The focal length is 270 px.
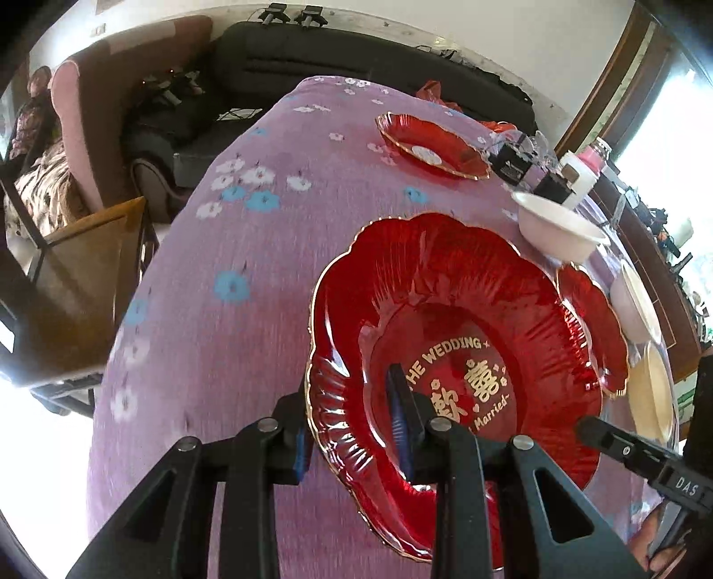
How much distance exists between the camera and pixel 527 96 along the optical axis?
1.073 meters

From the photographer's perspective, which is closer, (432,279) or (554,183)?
(432,279)

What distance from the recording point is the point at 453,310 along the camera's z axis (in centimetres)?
17.1

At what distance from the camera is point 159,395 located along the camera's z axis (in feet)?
0.342

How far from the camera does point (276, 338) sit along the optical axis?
0.139 m

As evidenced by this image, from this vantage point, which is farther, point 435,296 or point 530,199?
point 530,199

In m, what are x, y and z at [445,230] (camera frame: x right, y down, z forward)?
(0.055, -0.042, 0.158)

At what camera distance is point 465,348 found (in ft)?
0.528

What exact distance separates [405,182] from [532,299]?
17.4cm

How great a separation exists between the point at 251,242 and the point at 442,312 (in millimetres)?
131

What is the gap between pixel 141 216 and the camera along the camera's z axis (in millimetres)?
476

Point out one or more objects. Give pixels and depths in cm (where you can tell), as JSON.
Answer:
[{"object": "wooden chair", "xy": [89, 276]}, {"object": "purple flowered tablecloth", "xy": [222, 356], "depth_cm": 12.5}]

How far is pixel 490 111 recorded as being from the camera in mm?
1083

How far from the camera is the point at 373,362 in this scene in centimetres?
14.1

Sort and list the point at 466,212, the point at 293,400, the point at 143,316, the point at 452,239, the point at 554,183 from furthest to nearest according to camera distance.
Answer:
the point at 554,183, the point at 466,212, the point at 452,239, the point at 143,316, the point at 293,400

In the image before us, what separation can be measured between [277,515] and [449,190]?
1.057 feet

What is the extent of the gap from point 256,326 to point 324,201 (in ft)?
0.387

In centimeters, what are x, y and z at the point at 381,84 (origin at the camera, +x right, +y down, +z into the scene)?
(12.4, -104.9, 102.2)
